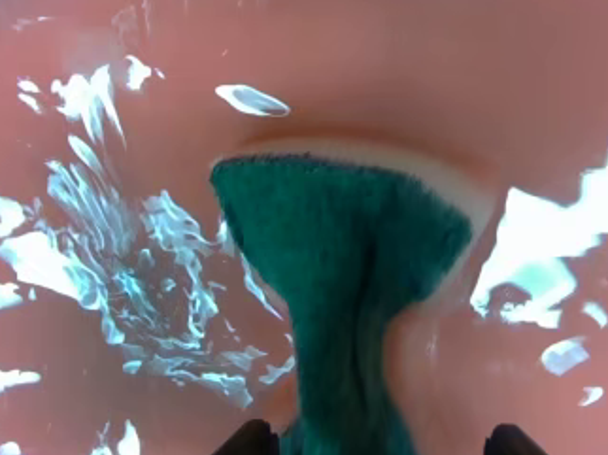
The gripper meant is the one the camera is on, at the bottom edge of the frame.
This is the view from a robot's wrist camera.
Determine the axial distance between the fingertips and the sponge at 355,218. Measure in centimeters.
Still 3.4cm.
